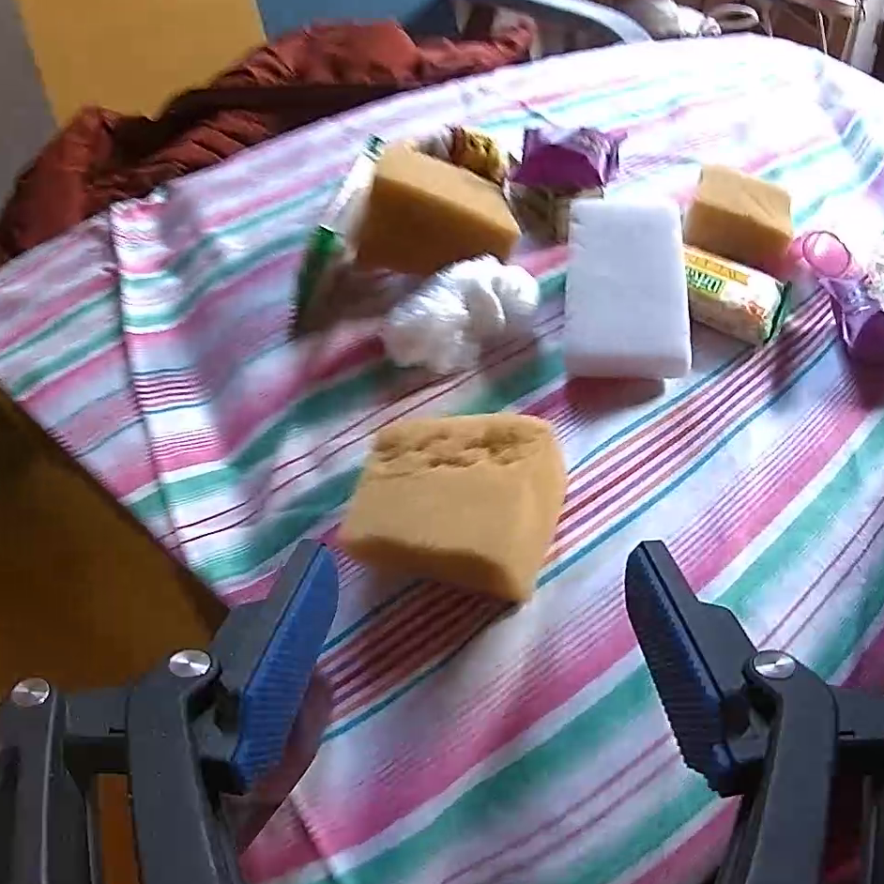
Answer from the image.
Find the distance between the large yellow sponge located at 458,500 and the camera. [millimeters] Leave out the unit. 185
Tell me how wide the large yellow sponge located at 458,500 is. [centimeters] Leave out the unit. 7.1
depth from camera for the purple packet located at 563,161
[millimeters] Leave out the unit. 302
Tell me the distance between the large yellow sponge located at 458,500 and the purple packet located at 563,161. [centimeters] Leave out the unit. 20.8
